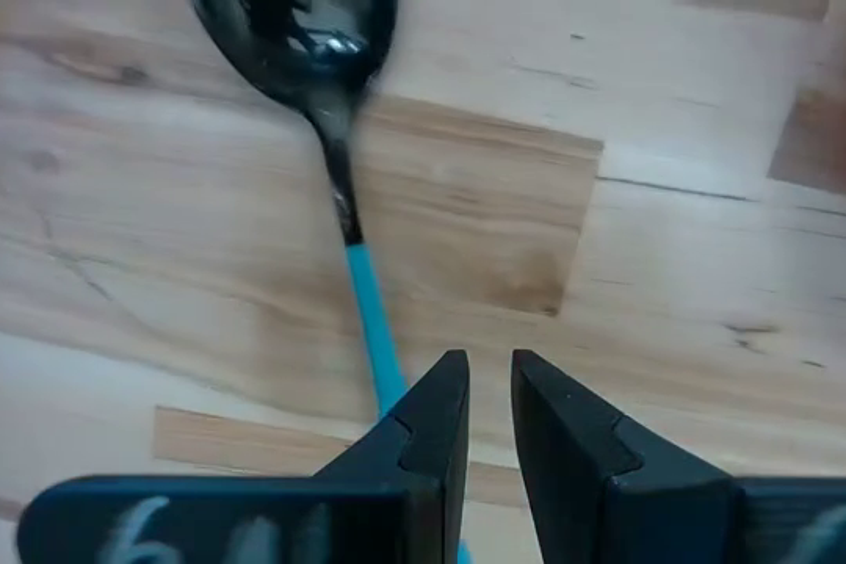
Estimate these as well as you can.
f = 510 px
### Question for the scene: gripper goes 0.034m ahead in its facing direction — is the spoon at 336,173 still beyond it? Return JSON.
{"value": false}

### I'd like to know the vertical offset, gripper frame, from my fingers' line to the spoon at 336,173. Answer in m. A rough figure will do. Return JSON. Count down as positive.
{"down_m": -0.04}

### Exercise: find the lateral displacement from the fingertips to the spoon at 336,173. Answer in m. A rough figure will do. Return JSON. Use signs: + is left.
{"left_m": 0.04}

